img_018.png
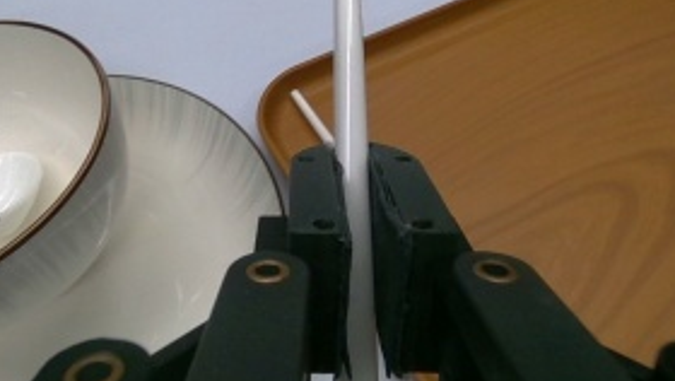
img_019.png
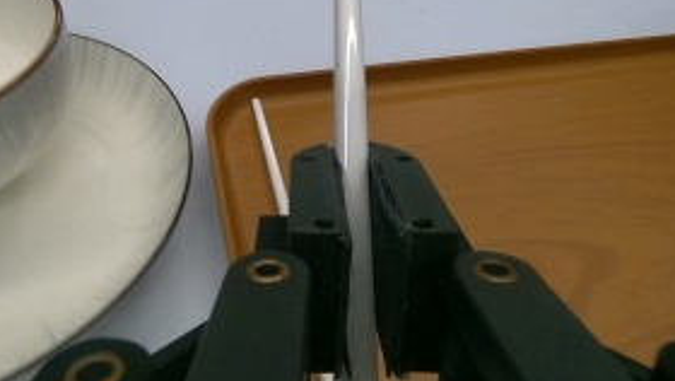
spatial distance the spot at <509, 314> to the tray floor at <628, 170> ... 9.3 in.
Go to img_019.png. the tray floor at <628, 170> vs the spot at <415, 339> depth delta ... 7.3 in.
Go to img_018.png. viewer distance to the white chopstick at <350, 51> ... 5.0 in.
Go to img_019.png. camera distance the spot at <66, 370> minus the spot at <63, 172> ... -6.1 in.
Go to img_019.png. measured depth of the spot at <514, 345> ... 2.3 in.
